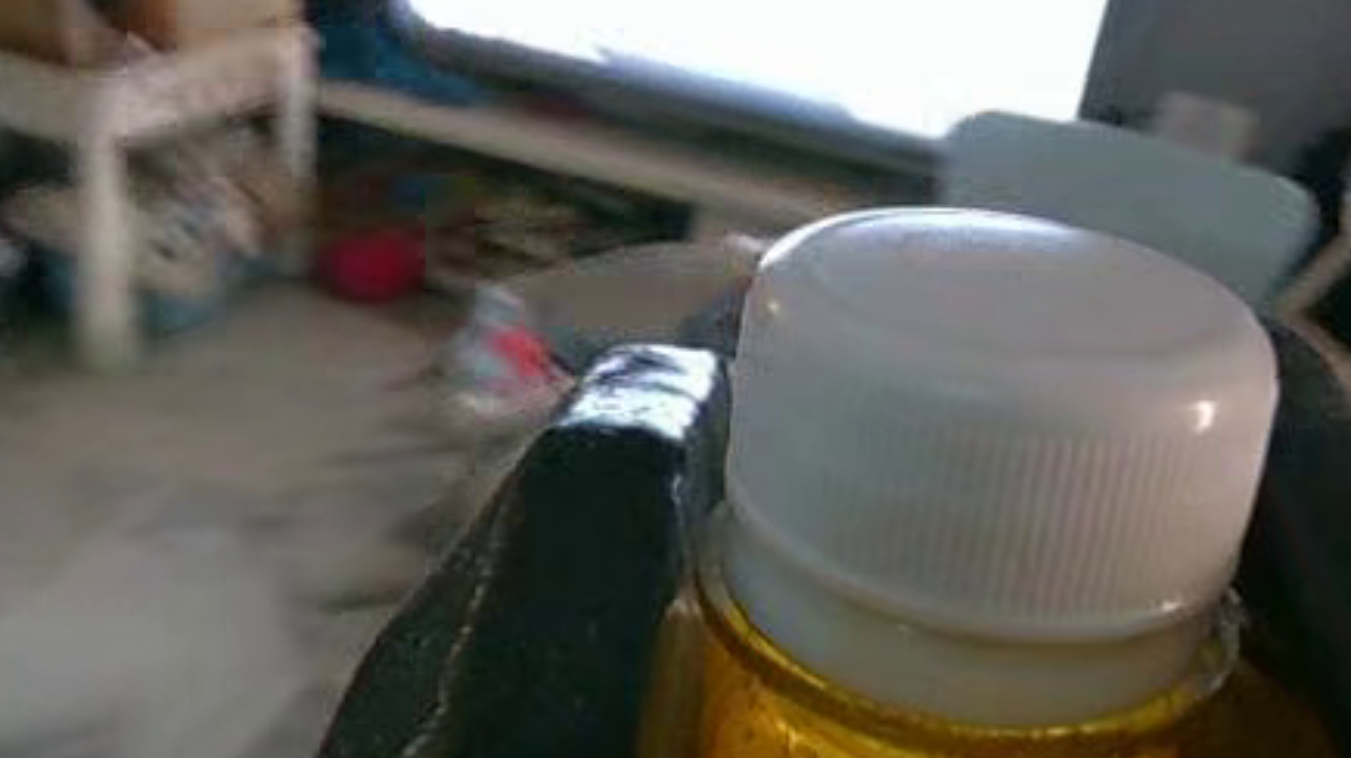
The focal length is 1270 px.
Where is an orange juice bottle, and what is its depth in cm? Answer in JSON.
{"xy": [1004, 417], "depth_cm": 6.0}
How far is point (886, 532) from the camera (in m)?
0.062
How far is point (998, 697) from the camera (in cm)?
6.3
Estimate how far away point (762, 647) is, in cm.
6.8
